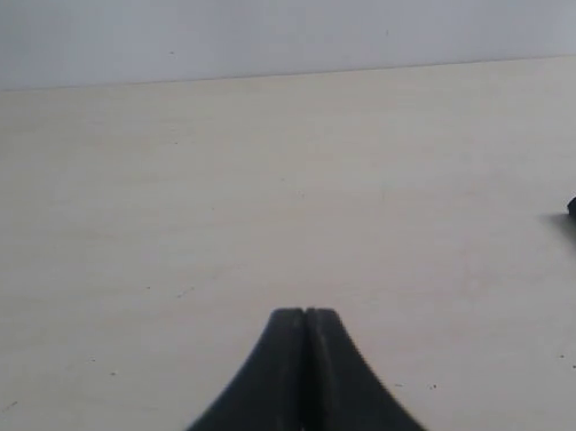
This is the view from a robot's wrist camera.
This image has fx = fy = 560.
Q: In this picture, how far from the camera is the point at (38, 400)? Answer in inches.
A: ~12.1 inches
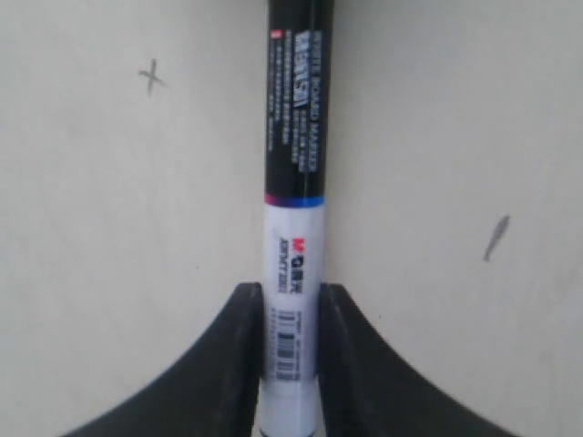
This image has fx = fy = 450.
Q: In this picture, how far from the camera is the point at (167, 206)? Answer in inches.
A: ~5.5 inches
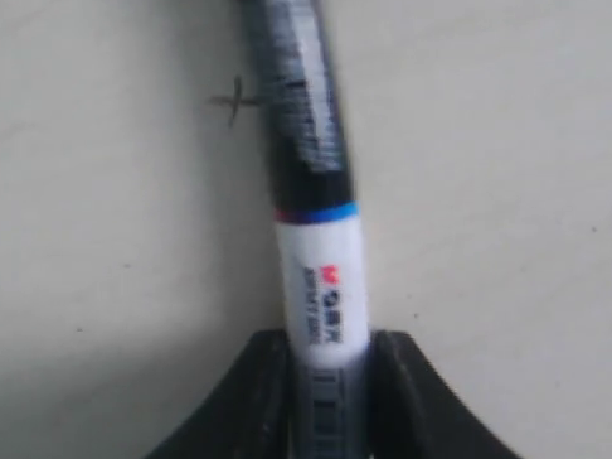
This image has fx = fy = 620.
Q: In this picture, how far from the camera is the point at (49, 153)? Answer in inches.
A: ~4.5 inches
